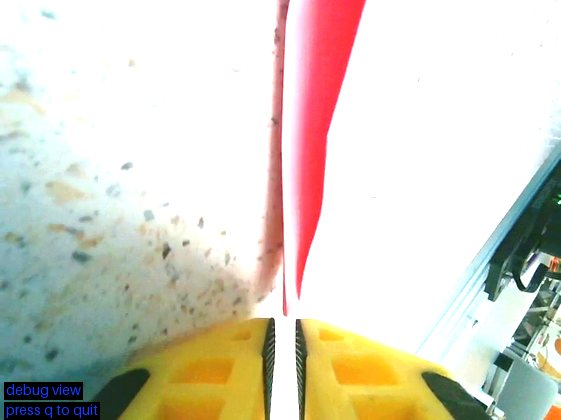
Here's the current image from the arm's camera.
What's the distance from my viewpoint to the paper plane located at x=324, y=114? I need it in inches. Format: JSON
{"value_in": 3.0}
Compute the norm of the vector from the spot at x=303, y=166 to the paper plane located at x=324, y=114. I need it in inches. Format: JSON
{"value_in": 0.5}
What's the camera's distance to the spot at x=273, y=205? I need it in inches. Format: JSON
{"value_in": 3.3}
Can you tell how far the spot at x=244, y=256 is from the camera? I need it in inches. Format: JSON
{"value_in": 3.3}
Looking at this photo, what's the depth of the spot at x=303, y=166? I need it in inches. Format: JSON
{"value_in": 3.1}
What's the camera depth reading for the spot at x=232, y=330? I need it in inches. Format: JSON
{"value_in": 3.2}
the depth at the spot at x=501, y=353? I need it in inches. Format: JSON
{"value_in": 27.1}
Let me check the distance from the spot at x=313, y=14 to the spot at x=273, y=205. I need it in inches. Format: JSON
{"value_in": 1.7}
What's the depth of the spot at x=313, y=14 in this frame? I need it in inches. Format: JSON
{"value_in": 2.7}
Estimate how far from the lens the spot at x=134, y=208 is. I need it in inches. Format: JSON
{"value_in": 2.4}
